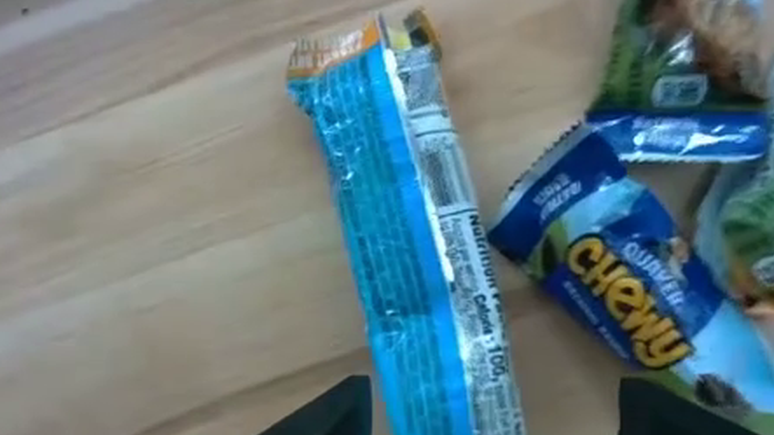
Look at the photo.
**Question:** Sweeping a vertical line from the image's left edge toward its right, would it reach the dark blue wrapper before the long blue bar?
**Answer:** no

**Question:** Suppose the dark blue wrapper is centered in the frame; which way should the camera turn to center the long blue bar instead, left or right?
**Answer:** left

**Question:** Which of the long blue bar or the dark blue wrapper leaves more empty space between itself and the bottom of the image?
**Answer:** the dark blue wrapper

